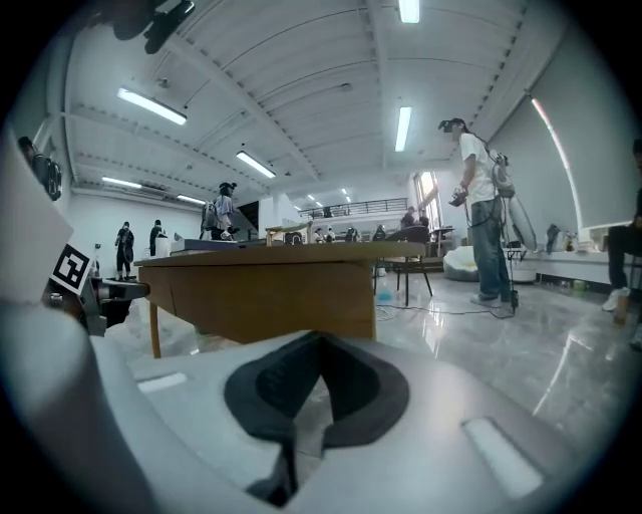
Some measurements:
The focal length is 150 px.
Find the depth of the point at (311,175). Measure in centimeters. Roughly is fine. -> 398
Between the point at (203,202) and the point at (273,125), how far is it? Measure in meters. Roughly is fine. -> 3.85
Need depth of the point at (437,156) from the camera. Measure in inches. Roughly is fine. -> 117
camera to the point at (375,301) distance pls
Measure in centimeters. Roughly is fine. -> 137
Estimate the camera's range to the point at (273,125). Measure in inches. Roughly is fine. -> 85
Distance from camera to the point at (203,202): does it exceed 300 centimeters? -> Yep.
